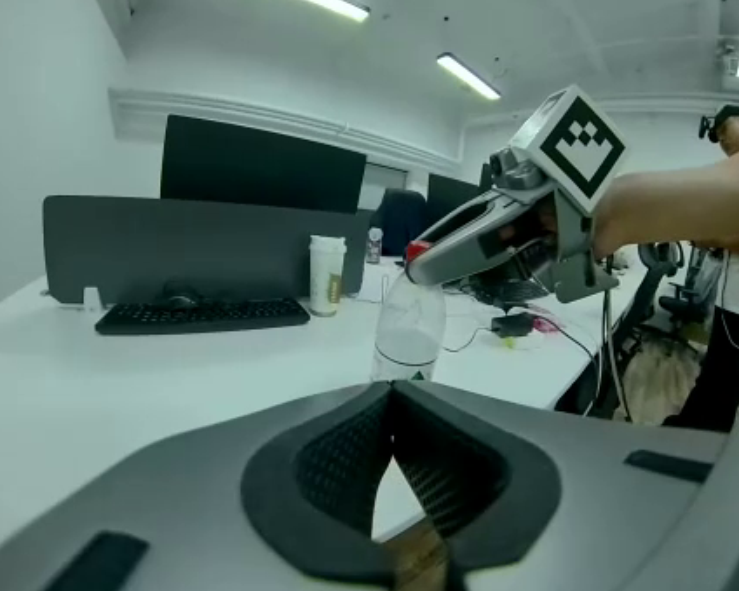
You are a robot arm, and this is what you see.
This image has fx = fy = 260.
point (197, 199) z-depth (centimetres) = 60.0
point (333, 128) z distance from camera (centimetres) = 292.3
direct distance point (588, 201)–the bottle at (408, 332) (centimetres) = 18.3
